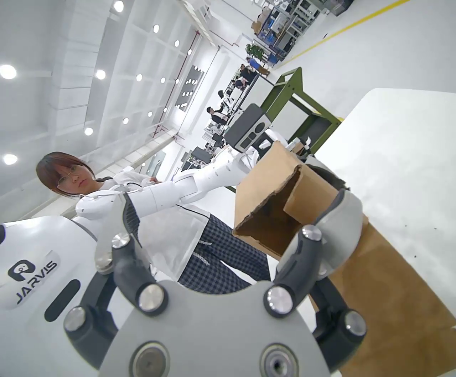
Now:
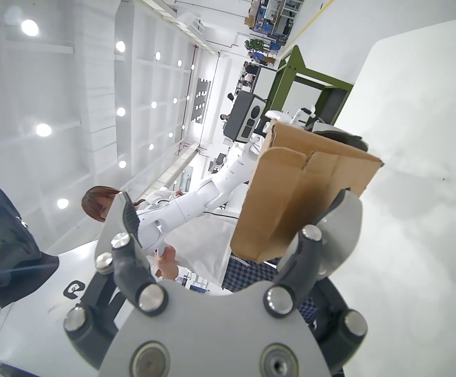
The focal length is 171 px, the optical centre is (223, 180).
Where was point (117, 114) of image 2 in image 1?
[95, 75]
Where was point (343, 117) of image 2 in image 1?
[323, 150]
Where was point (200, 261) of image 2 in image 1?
[161, 253]
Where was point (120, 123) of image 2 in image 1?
[96, 86]
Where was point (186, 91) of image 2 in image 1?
[177, 74]
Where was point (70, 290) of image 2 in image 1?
[16, 271]
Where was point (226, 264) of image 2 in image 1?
[187, 260]
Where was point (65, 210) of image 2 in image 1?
[10, 167]
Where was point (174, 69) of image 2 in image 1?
[170, 47]
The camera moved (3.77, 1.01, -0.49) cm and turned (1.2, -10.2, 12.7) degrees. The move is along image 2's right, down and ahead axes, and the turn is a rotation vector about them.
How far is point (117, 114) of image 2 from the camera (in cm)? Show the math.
In image 1: (95, 75)
Lens distortion: too large to triangulate
Depth ≈ 400.6 cm
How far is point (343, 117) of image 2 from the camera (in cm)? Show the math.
In image 1: (323, 150)
Lens distortion: too large to triangulate
Depth ≈ 47.1 cm
